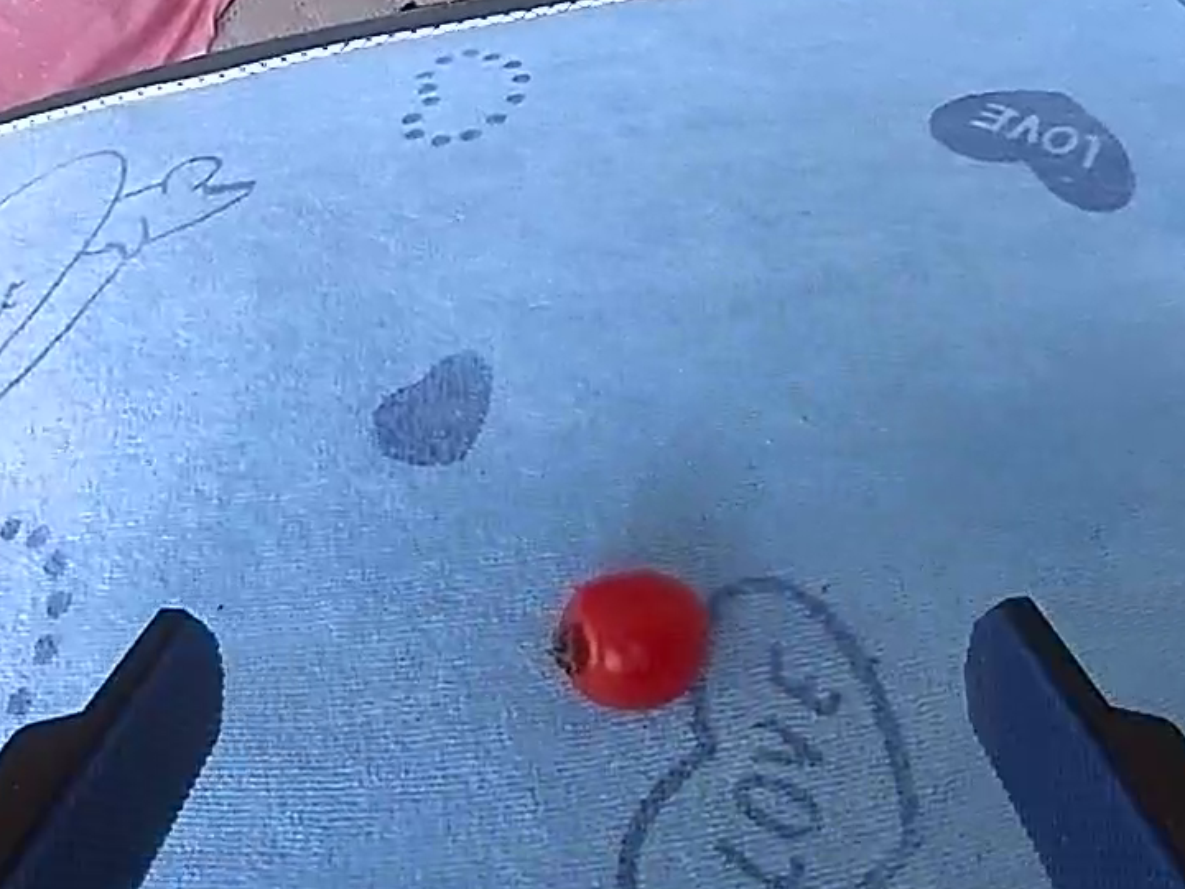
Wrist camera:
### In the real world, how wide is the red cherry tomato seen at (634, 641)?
3.0 cm

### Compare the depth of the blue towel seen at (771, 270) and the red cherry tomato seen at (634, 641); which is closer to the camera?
the red cherry tomato

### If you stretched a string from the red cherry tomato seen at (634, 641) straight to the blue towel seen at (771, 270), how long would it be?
13.4 cm

